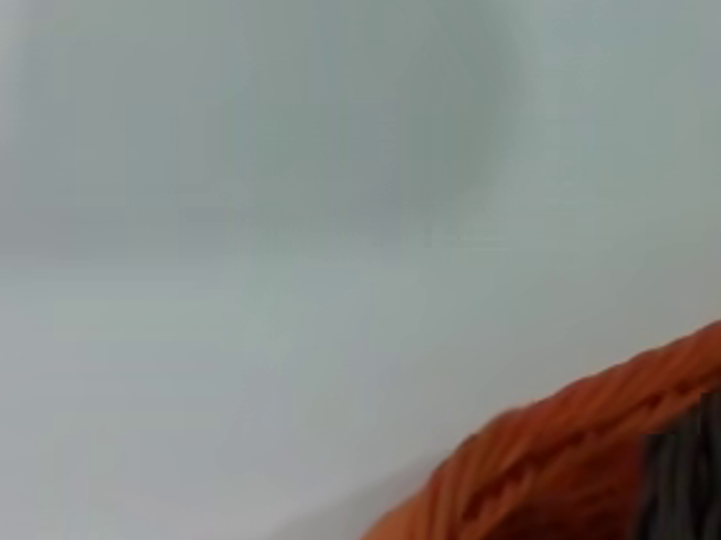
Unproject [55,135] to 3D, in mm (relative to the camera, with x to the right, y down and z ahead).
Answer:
(-64, -29, 345)

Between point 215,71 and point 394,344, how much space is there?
7.7 centimetres

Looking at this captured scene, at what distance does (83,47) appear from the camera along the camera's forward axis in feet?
1.14

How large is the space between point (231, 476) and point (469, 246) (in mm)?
81

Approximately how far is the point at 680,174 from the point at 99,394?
16.5 centimetres

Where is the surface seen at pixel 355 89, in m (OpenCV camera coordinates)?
(-0.001, -0.043, 0.374)

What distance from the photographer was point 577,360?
0.40 metres

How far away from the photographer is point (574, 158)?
39.9cm

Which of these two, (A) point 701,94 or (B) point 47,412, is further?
(A) point 701,94

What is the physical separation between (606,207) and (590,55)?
4.0 cm

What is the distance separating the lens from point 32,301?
13.45 inches

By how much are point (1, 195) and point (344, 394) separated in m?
0.09

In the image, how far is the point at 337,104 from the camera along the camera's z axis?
1.220 feet

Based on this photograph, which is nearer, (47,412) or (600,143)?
(47,412)

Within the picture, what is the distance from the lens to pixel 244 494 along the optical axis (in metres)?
0.36

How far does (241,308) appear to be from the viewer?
361mm

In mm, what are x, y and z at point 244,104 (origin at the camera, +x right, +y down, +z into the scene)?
(-26, -38, 362)

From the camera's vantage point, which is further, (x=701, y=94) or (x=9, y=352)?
(x=701, y=94)

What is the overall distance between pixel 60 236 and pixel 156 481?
0.06 meters

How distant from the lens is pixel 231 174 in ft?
1.18

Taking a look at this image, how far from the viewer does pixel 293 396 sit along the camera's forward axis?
0.36m
